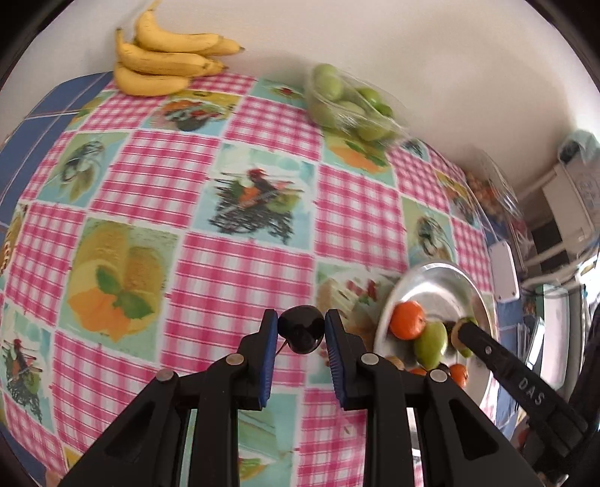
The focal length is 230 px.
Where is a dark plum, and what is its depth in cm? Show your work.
Position in the image: (301, 333)
Opposite edges: (285, 341), (321, 313)
Apparent size = √((321 − 285)² + (341 − 313)²) = 46 px
True size ≈ 2.5 cm
Depth = focal length × true size ÷ apparent size = 230 × 2.5 ÷ 46 = 12.5 cm
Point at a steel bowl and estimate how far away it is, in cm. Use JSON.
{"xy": [446, 279], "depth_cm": 25.3}
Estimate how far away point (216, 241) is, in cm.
19.8
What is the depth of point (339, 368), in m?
0.077
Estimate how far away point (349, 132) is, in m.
0.302
